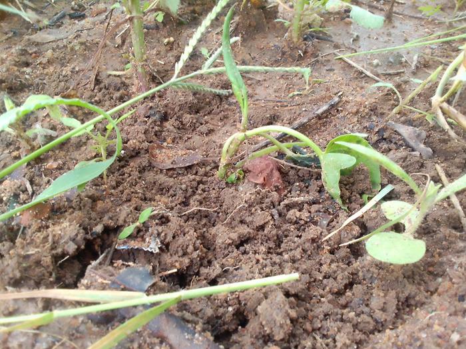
* **3D dist the tiny green sprout seen at 136,224 to the narrow grass blade seen at 233,71:** 7 cm.
* **the narrow grass blade seen at 233,71 observed depth:** 22 cm.
* **sensor-to-tiny green sprout seen at 136,224 distance:** 22 cm.
* **the thin dry stick seen at 303,121 range from camera:** 27 cm.
* **depth reading for the round green leaflet seen at 395,248:** 19 cm.
* **closest between the surface at 299,107 and the surface at 292,185:** The surface at 292,185.
* **the green stem seen at 259,131 distance from viewpoint:** 22 cm.
* **the surface at 53,42-the surface at 441,257 closer to camera:** The surface at 441,257.
